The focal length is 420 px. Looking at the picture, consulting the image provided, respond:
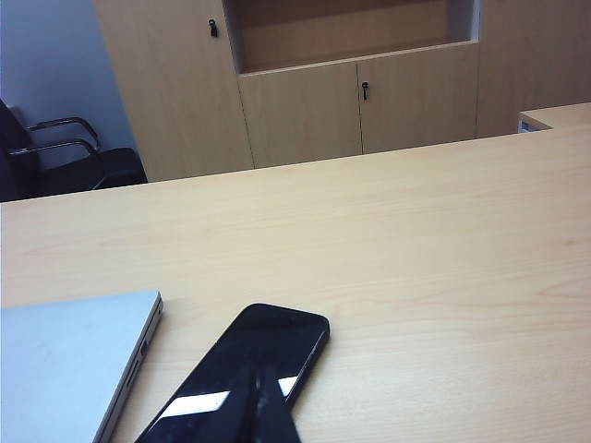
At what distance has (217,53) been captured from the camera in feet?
5.775

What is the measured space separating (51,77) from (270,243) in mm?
2306

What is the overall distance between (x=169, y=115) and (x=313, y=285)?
1666 millimetres

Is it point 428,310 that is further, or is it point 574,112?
point 574,112

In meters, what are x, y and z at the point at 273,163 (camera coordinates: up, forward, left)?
(0.267, 1.985, 0.128)

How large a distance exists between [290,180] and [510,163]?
324mm

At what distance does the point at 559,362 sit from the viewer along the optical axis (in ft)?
0.940

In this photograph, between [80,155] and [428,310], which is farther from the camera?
[80,155]

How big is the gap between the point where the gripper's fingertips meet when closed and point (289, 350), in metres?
0.226

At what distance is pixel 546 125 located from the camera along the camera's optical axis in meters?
1.192

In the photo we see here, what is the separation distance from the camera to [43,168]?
2368 mm

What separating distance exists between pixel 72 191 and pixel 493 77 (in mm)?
1909

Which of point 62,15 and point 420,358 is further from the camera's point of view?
point 62,15

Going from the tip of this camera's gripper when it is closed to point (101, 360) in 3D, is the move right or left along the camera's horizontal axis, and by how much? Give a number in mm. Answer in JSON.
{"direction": "left", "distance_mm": 141}

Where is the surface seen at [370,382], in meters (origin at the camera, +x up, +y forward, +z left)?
(-0.113, 0.292, -0.048)

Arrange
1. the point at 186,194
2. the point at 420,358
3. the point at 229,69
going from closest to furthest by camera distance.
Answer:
the point at 420,358
the point at 186,194
the point at 229,69

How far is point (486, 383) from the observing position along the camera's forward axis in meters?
0.280

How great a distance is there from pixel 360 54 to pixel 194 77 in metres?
0.801

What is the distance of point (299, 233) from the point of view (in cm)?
50.1

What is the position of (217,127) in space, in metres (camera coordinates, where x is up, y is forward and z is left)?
(0.418, 1.898, 0.376)

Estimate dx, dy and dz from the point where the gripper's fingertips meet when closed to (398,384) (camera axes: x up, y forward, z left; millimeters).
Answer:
(-75, 191, -75)

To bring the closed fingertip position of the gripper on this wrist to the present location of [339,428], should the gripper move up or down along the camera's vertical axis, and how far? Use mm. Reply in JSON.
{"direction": "down", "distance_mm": 93}

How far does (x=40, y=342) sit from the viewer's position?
346 mm

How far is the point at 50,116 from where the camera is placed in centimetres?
232.5

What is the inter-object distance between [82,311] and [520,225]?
0.443 m

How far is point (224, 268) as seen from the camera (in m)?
0.454

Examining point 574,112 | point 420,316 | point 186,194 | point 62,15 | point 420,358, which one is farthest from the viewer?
point 62,15
